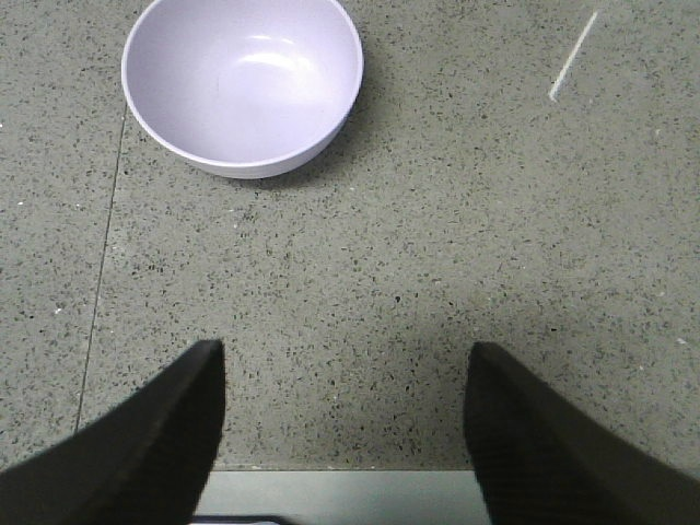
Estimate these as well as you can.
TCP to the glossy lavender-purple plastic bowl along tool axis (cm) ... 26.4
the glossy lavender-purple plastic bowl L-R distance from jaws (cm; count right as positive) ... -6.5
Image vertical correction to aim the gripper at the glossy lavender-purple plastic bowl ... up
